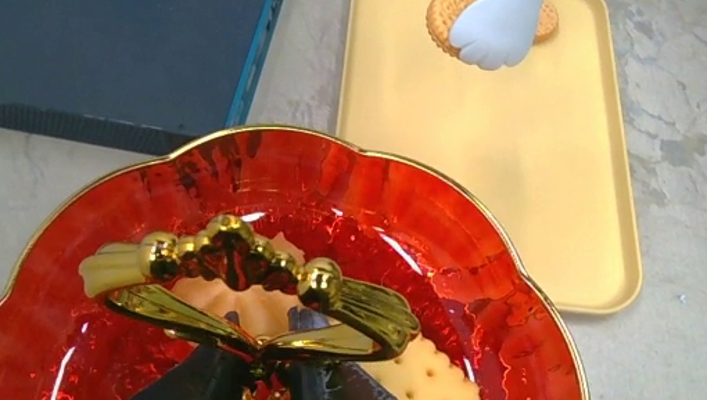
How much distance lies between the spot at pixel (x=273, y=345) and the spot at pixel (x=39, y=43), point to point in cm? Format: JSON
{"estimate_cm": 43.0}
Is the spot at pixel (x=448, y=146) more distant from the camera than 30 cm? Format: JSON
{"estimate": true}
Is the spot at pixel (x=445, y=33) or is the spot at pixel (x=293, y=276) the farther one from the camera? Format: JSON
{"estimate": "spot at pixel (x=445, y=33)"}
What depth would a depth sensor at the camera report for the spot at pixel (x=39, y=43) in cm? Format: JSON
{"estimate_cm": 44.2}
depth of the spot at pixel (x=293, y=204)
In cm, please. Format: JSON
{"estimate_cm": 18.7}
Estimate the distance from the camera to the spot at pixel (x=674, y=241). In cm, please. Format: JSON
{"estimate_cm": 45.2}
Say the depth of the spot at pixel (x=273, y=345). In cm, please. Format: JSON
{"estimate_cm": 10.7}
